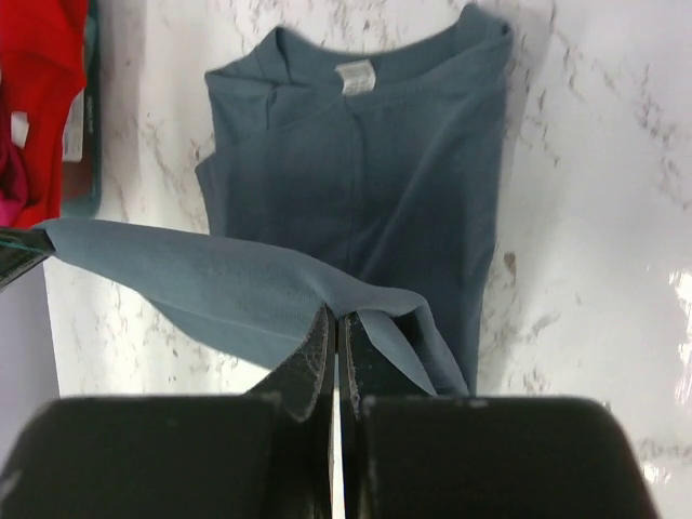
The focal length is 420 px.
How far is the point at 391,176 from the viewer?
0.28 metres

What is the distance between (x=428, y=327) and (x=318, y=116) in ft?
0.60

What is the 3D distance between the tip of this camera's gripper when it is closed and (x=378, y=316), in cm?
1.5

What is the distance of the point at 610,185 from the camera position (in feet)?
0.71

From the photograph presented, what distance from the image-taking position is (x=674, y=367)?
0.701 ft

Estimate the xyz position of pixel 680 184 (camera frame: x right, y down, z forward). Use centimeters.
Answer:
(16.1, -3.7, 20.0)

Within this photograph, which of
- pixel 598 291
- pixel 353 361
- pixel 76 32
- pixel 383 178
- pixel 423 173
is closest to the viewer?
pixel 353 361

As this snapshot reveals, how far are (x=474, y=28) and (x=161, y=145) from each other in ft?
1.07

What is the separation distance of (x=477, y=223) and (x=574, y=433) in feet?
0.77

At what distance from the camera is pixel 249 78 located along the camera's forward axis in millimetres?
338

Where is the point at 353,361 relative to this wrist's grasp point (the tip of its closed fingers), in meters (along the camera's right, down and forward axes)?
(0.004, 0.002, -0.054)

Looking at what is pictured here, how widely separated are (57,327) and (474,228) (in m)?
0.69

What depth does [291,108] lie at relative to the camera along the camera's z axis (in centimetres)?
31.8

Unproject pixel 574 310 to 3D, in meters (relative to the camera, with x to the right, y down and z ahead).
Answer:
(0.130, 0.028, 0.236)

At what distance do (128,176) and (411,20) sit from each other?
363mm

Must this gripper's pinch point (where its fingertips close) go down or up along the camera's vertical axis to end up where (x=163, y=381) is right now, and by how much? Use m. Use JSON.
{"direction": "down", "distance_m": 0.124}

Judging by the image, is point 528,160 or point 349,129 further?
point 349,129

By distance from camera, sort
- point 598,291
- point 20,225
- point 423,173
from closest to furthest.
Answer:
point 598,291 → point 423,173 → point 20,225

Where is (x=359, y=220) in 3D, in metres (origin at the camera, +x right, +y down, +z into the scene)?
(0.011, -0.029, 0.302)

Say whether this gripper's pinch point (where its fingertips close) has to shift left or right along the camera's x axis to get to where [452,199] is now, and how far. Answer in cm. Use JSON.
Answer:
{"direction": "right", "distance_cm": 6.8}

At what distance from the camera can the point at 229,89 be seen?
34.9cm

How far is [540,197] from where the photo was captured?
0.24m

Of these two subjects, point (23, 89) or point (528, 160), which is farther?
point (23, 89)

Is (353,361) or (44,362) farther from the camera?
(44,362)

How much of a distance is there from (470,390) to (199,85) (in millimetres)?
342

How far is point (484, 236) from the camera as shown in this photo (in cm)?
25.4

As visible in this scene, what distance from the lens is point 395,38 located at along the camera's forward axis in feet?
0.89
